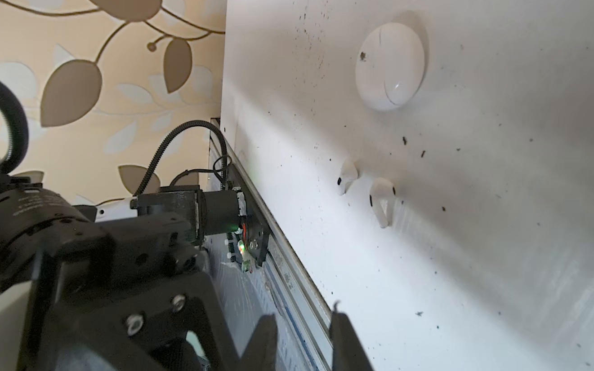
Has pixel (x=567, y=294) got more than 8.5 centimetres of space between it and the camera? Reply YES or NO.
YES
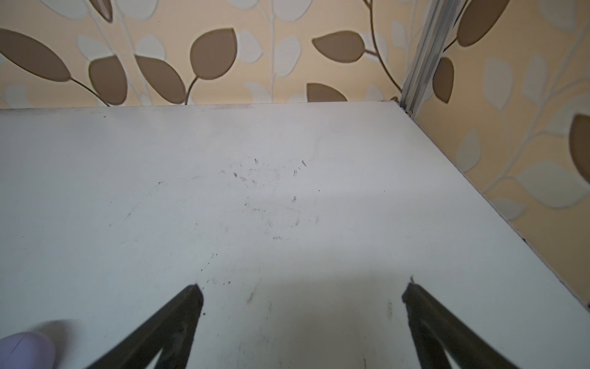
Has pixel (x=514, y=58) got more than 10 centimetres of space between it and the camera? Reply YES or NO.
YES
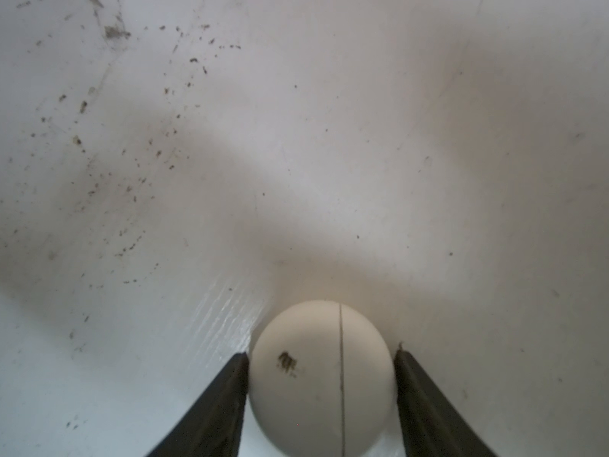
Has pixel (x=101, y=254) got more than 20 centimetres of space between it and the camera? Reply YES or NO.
NO
